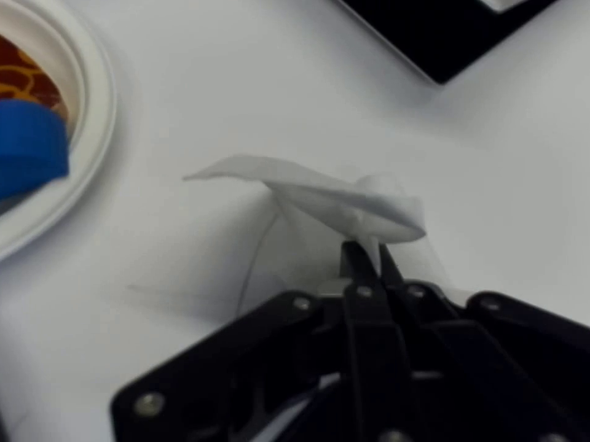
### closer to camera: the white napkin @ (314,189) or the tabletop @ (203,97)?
The white napkin.

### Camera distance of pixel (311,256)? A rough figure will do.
19 cm.

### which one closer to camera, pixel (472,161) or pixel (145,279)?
Pixel (145,279).

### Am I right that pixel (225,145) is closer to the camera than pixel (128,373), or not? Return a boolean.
False

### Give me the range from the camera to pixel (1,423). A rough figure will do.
14 cm.

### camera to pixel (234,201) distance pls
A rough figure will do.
19 cm.

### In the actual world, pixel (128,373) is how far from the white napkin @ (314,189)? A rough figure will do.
9 cm.

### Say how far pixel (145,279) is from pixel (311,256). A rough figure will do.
7 cm.

